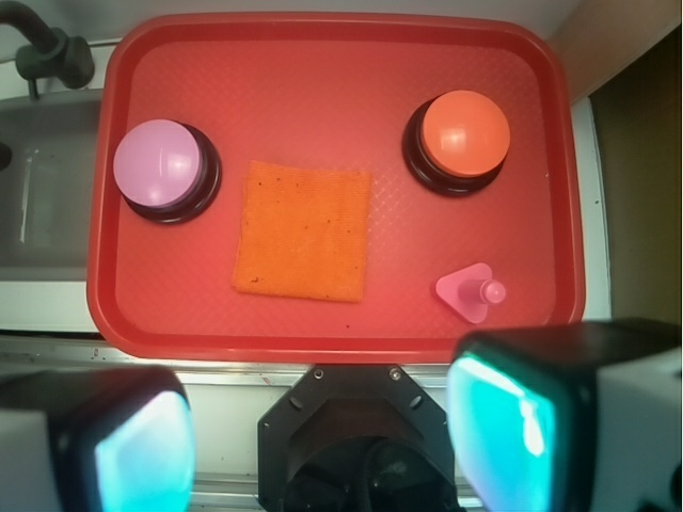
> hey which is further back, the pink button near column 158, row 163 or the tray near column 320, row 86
the tray
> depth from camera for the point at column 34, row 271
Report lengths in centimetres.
about 30.2 centimetres
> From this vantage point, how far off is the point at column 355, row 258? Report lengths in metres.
about 0.285 metres
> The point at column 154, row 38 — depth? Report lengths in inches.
about 11.9 inches
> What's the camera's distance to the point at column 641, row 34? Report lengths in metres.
about 0.218 metres
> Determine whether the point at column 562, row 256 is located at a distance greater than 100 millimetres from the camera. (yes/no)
yes
